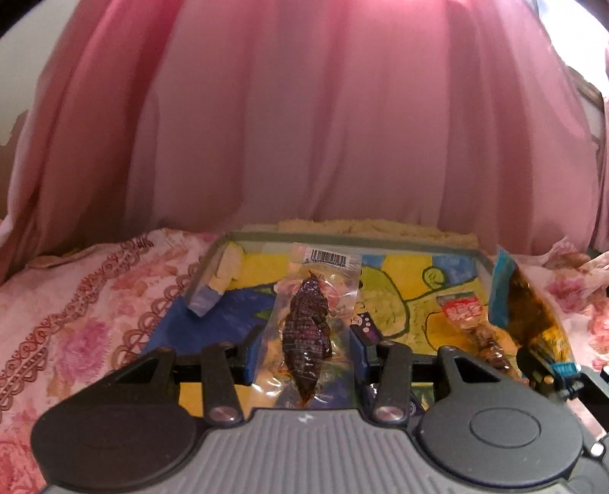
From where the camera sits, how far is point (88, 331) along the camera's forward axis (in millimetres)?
214

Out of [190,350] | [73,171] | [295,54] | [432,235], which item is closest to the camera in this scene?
[190,350]

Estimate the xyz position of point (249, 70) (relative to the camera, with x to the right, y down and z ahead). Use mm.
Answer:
(-102, -339, 401)

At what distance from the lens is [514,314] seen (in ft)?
0.463

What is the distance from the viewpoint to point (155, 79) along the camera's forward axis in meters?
0.313

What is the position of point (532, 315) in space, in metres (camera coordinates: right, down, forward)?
(0.134, 0.030, 0.127)

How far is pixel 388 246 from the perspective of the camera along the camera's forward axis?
0.362m

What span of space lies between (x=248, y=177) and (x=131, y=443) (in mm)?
508

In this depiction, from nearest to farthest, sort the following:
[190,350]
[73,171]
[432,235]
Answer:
[190,350] < [73,171] < [432,235]

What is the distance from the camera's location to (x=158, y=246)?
38.7 cm

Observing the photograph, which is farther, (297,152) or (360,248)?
(297,152)

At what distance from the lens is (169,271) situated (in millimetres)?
303

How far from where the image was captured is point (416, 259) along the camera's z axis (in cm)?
35.3

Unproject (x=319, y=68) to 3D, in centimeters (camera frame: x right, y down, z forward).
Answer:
(2.2, -34.5, 40.8)

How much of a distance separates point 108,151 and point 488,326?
0.612 meters

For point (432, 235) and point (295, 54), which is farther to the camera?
point (432, 235)

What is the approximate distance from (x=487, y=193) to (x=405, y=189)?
0.180 metres

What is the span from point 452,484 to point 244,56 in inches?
21.24

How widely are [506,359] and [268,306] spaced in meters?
0.237

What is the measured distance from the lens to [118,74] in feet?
0.975

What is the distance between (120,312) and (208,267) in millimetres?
110

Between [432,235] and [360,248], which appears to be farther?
[432,235]

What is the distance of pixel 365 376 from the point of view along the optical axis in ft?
0.326
